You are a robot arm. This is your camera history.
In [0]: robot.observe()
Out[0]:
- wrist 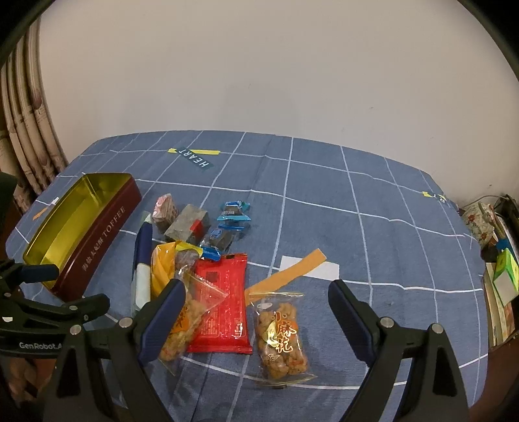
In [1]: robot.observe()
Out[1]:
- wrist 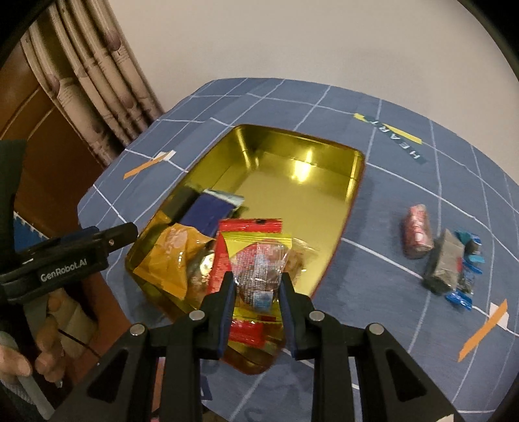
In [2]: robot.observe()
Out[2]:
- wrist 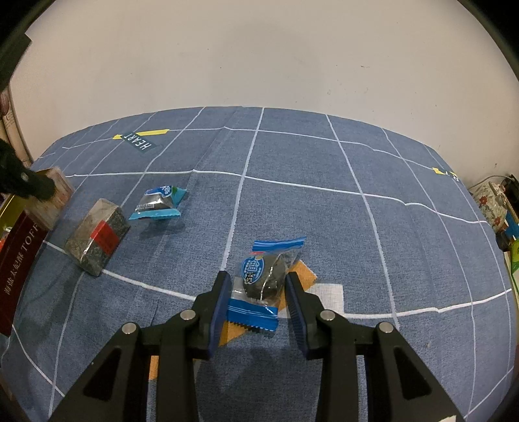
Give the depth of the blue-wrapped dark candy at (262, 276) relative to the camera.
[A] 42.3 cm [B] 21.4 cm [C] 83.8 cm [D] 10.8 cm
D
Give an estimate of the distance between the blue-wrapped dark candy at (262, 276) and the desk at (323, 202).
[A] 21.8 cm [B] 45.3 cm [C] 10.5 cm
C
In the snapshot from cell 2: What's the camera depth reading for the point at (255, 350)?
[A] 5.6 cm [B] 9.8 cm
B
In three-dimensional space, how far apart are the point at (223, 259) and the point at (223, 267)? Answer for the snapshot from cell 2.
0.7 cm.
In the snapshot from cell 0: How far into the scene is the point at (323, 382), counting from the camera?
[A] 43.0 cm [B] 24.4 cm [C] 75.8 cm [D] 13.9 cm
D
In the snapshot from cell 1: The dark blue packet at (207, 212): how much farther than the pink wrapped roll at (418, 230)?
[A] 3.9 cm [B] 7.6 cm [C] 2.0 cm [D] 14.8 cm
B
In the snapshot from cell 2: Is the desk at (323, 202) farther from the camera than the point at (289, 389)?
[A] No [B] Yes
B
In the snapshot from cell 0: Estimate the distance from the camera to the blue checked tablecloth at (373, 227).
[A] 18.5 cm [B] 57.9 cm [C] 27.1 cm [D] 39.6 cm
C
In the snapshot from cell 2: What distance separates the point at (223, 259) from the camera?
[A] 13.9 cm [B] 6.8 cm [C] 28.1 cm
A
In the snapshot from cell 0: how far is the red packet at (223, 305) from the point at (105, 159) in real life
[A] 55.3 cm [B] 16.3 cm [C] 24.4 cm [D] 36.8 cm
A
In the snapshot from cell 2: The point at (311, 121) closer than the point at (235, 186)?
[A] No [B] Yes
A
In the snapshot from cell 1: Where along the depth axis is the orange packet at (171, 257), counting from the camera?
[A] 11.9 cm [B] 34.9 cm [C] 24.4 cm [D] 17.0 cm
D
